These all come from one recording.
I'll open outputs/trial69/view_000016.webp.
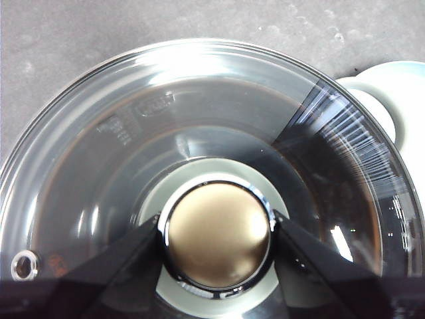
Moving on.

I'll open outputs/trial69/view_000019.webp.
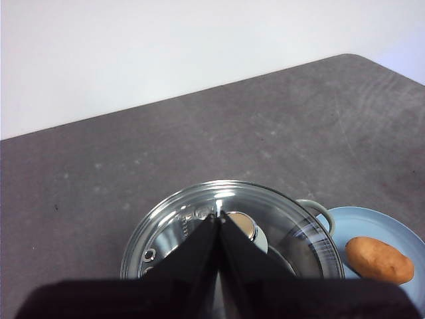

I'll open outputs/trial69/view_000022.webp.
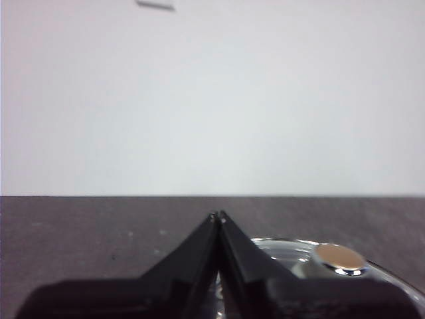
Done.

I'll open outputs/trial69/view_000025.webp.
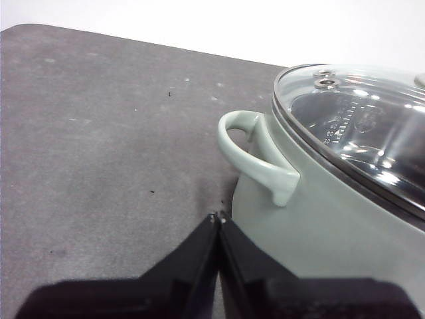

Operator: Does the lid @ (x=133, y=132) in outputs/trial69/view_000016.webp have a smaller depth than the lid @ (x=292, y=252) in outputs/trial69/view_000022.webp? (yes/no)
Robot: yes
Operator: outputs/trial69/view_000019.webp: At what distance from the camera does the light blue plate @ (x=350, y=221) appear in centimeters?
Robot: 54.1 centimetres
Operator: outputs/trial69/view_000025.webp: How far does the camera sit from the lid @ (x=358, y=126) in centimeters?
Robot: 30.4 centimetres
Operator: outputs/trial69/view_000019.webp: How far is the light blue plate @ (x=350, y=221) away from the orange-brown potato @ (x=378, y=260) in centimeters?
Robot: 12.1 centimetres
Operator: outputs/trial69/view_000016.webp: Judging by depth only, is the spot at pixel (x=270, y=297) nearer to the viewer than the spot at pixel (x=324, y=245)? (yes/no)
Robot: no
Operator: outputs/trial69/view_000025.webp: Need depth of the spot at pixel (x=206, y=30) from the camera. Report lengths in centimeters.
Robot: 72.3 centimetres
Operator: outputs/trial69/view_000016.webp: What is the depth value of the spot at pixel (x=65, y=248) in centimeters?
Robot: 16.7 centimetres
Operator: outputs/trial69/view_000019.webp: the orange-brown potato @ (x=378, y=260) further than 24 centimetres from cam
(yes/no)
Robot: yes
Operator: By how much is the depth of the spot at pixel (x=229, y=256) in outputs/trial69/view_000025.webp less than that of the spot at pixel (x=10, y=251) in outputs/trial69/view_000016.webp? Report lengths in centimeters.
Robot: 6.8 centimetres
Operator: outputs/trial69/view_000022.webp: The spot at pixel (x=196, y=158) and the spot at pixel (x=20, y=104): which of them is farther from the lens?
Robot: the spot at pixel (x=196, y=158)
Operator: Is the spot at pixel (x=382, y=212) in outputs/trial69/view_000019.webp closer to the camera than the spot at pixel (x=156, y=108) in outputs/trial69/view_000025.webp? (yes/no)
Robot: no
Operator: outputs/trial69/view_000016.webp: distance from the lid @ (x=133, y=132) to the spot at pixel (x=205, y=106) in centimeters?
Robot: 4.7 centimetres
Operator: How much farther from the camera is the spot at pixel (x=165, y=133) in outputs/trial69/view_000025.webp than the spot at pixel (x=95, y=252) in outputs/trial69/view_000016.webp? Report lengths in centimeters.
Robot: 23.1 centimetres
